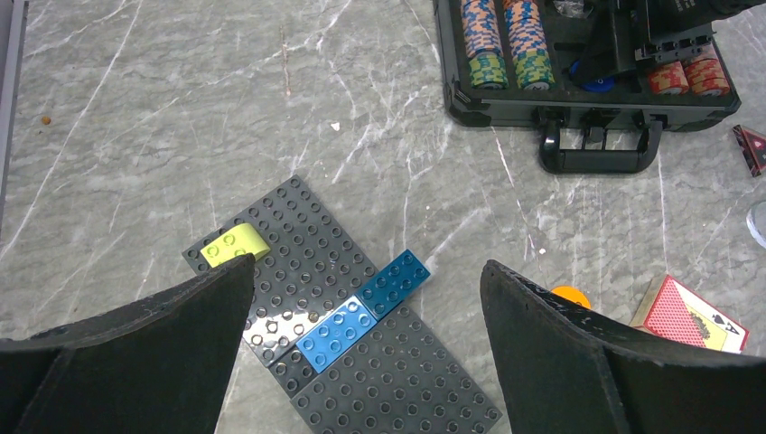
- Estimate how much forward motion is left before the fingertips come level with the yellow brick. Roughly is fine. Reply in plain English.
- The approach-axis offset between the TCP and the yellow brick is 12 cm.
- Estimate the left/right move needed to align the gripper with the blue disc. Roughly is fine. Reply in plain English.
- Taken left-right from the claw, the blue disc is located 25 cm to the right.
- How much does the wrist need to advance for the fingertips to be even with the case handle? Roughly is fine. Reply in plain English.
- The remaining forward travel before the fingers are even with the case handle is 24 cm.
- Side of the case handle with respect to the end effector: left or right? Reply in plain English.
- To reach the case handle, the hand has to go right.
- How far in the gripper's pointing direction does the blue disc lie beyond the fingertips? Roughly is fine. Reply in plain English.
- The gripper's remaining advance to be level with the blue disc is 31 cm.
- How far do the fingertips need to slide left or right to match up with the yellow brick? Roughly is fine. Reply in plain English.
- The left/right gap between the gripper fingers and the yellow brick measures 12 cm to the left.
